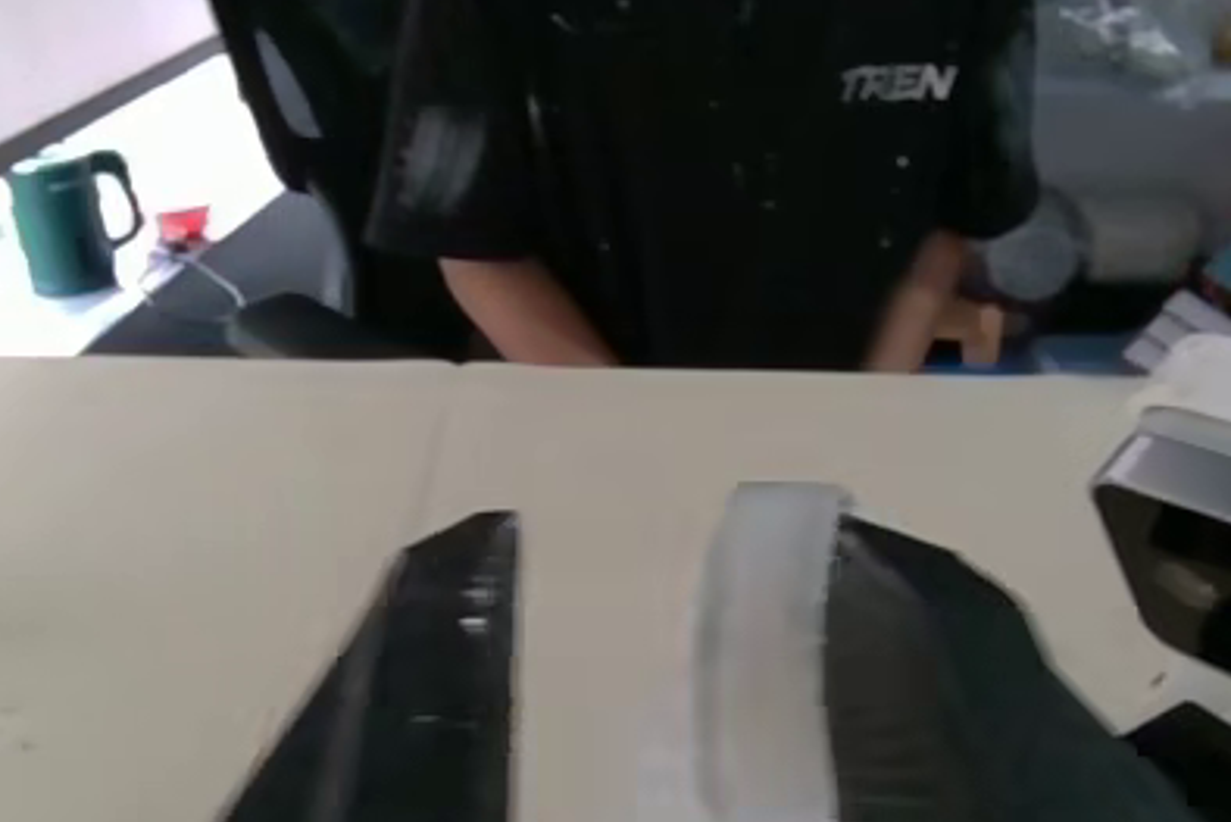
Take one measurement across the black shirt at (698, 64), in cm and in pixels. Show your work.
Actual span ≈ 45.3 cm
Edge pixels: (398, 64), (1029, 64)
Span in pixels = 1029 - 398 = 631 px
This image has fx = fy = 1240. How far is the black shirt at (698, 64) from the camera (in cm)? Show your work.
Depth = focal length * actual span / span in pixels = 1240 * 45.3 / 631 = 89.0 cm
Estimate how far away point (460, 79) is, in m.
0.857
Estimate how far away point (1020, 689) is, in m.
0.072
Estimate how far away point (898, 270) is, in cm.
92.3
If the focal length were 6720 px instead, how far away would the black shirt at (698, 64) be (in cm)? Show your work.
Depth = focal length * actual span / span in pixels = 6720 * 45.3 / 631 = 482.4 cm
